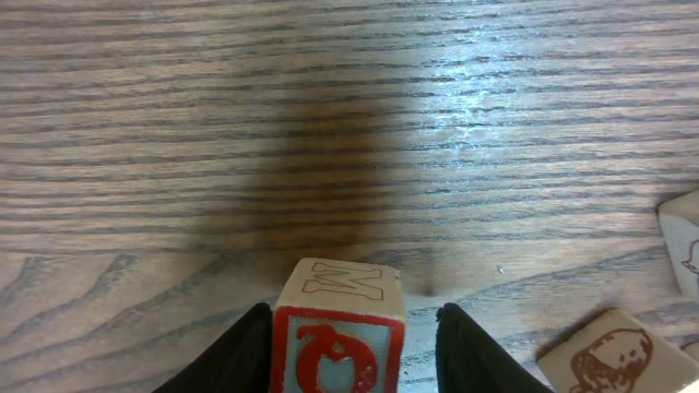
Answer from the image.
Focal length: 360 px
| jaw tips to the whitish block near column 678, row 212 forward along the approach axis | 1 centimeter |
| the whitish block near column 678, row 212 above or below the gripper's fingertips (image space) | Above |
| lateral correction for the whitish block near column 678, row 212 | Right |
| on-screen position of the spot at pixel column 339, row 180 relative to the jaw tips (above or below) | Above |
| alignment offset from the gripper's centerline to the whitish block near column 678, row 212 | Right 88 mm, up 28 mm |
